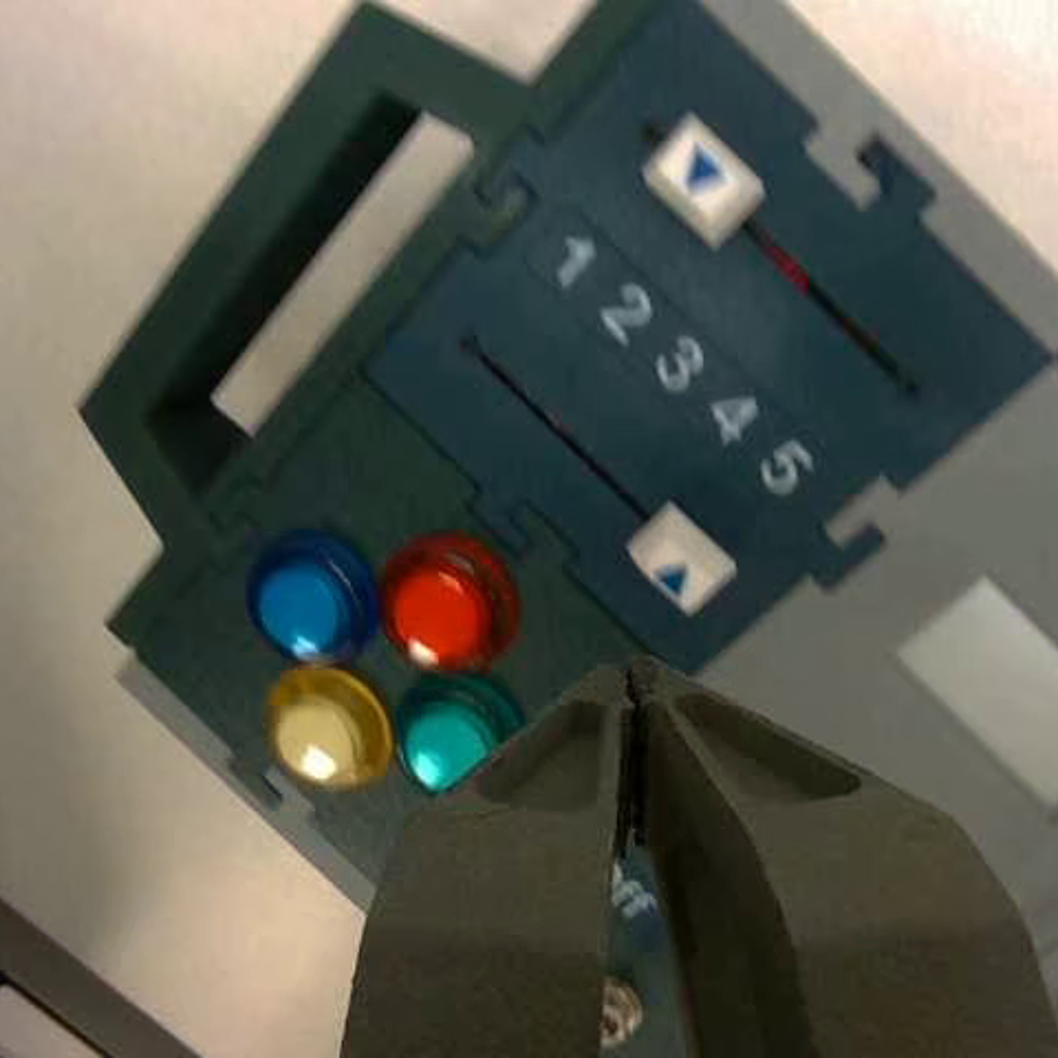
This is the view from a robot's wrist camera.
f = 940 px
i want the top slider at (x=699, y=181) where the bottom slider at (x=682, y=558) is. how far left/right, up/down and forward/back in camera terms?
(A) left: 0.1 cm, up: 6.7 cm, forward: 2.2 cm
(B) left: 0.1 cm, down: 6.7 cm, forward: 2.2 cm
(B)

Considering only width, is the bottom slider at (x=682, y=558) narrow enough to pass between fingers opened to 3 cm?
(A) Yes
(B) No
(A)

